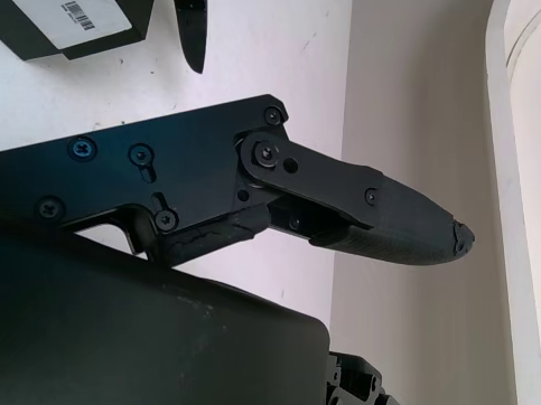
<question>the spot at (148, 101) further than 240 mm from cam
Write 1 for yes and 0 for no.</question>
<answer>1</answer>
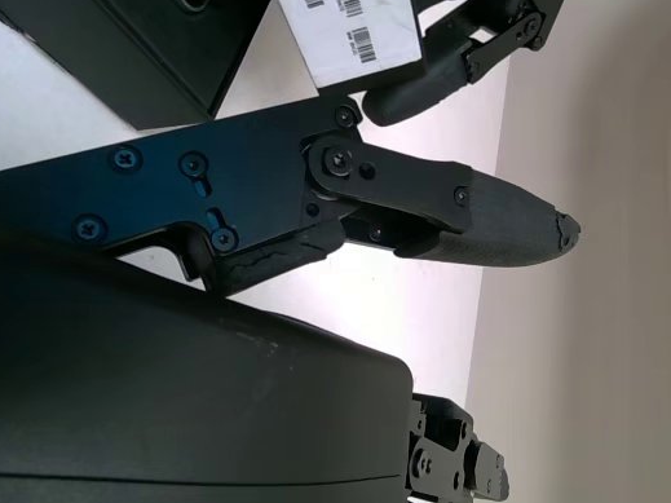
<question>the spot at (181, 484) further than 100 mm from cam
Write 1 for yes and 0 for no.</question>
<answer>0</answer>
